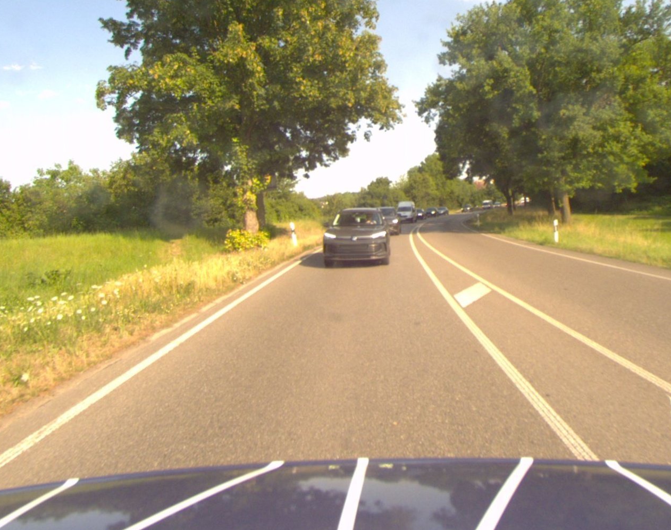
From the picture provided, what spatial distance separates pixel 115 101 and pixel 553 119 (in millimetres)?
22651

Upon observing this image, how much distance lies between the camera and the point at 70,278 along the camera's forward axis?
1110 cm

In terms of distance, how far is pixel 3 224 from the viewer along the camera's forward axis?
2701 centimetres

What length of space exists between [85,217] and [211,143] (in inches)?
545

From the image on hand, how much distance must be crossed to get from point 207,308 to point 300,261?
26.4 ft

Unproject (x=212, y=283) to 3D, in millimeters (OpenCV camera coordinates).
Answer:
(-2561, 347, 10484)

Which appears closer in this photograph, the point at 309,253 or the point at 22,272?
the point at 22,272

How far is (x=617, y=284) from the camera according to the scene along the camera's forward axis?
9.55m

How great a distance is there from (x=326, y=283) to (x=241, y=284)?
195 cm

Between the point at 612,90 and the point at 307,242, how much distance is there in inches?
722

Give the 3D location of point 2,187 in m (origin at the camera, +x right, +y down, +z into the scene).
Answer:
(-17.73, -4.24, 26.65)

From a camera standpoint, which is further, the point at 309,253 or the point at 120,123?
the point at 120,123

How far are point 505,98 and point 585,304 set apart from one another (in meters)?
26.6

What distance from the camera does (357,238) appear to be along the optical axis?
1296 cm

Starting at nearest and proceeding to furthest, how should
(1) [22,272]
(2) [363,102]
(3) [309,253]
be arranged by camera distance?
(1) [22,272], (2) [363,102], (3) [309,253]

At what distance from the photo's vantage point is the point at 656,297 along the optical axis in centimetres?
822

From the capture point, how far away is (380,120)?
17.6 m

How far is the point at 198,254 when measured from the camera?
1814cm

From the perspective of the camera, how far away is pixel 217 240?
852 inches

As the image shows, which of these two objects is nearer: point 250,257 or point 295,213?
point 250,257

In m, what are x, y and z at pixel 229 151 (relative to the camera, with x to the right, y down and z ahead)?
(-4.03, -4.39, 18.53)

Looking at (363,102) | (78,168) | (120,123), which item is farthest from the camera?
(78,168)

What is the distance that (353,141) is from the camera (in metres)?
20.9
